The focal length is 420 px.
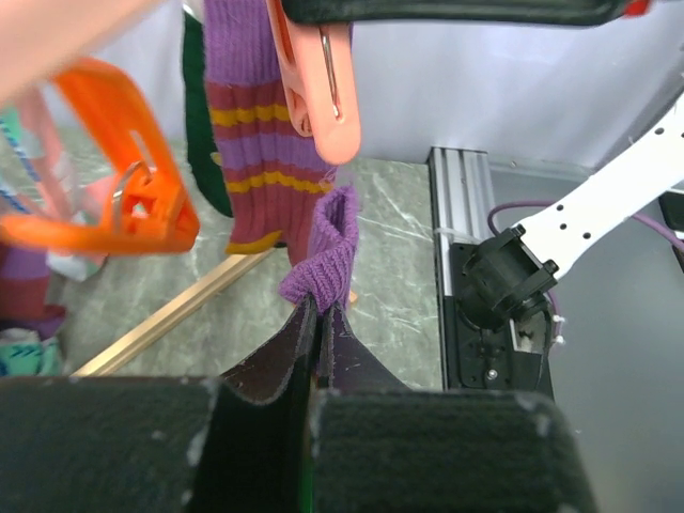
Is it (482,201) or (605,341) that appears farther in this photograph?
(482,201)

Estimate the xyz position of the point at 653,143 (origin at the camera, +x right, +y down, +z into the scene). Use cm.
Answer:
(27.5, -10.2, 36.4)

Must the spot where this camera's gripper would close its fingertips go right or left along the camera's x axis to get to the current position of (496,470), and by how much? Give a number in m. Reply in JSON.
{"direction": "right", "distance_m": 0.017}

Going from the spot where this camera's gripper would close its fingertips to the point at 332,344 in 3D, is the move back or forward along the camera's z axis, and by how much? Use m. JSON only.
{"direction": "back", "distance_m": 0.050}

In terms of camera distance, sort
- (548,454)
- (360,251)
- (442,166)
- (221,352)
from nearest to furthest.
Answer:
(548,454) < (221,352) < (360,251) < (442,166)

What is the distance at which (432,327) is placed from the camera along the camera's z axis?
1.720 ft

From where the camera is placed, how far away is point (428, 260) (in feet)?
1.891

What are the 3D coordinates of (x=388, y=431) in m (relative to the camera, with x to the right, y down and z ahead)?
(0.004, 0.013, 0.031)

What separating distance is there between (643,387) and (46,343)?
0.698 metres

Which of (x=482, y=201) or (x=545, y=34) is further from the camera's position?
(x=482, y=201)

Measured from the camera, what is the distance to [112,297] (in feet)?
1.657

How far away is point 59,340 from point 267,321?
0.236 meters

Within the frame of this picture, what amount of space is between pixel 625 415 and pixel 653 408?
0.039 m

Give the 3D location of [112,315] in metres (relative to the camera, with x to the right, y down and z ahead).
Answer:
(-0.271, 0.067, 0.494)

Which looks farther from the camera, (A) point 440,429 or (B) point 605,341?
(B) point 605,341

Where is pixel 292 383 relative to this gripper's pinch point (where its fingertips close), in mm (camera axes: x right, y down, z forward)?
(-3, 5, -72)

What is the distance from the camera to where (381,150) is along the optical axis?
0.693m

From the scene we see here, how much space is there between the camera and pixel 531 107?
609mm

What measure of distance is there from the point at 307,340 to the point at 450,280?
473 mm

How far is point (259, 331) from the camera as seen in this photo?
501mm

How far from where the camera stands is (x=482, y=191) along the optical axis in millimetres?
646

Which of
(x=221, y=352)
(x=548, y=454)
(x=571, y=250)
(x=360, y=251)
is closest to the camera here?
(x=548, y=454)

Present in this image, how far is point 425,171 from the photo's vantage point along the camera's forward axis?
66.2 centimetres

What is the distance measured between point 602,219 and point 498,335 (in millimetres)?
192

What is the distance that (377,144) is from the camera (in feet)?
2.247

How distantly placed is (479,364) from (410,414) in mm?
500

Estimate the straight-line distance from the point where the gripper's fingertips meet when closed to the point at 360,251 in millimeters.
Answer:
426
